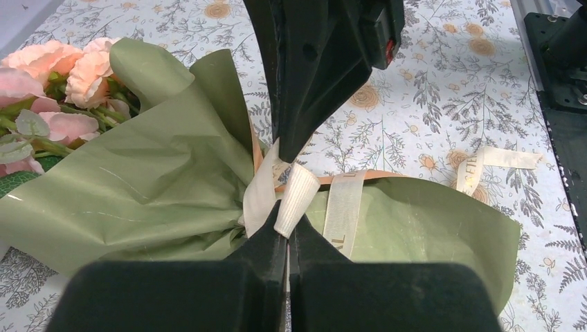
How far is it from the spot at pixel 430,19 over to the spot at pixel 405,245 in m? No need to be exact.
0.40 meters.
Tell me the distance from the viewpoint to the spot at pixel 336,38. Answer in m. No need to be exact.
0.16 meters.
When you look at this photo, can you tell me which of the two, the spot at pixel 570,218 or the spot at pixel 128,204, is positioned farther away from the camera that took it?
The spot at pixel 570,218.
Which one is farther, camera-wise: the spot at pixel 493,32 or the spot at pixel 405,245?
The spot at pixel 493,32.
